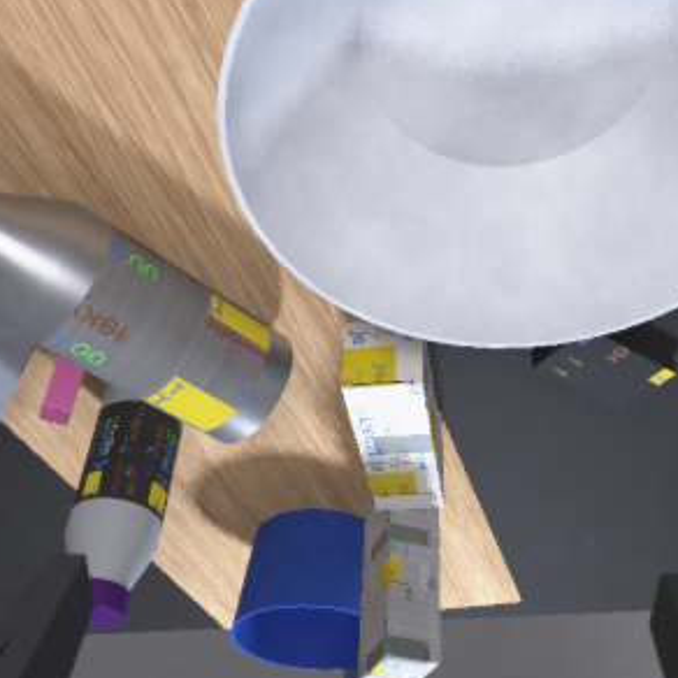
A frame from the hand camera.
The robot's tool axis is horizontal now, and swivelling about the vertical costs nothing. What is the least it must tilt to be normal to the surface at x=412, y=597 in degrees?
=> 0
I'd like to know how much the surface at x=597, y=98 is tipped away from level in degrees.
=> 0
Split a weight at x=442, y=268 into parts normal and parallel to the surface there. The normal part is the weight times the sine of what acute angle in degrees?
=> 33
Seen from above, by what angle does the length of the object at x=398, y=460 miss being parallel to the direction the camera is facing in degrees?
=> 13
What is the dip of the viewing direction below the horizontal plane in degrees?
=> 40
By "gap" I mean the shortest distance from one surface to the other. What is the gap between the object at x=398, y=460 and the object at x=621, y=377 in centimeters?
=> 5.2
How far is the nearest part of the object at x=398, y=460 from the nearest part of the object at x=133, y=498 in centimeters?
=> 10.2
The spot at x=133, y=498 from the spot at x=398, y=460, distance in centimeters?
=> 13.5
